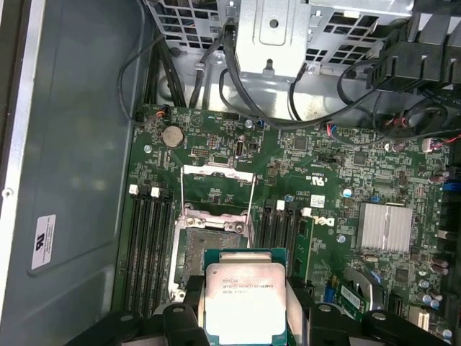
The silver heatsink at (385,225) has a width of 0.047m.
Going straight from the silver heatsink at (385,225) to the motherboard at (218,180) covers 0.158m.
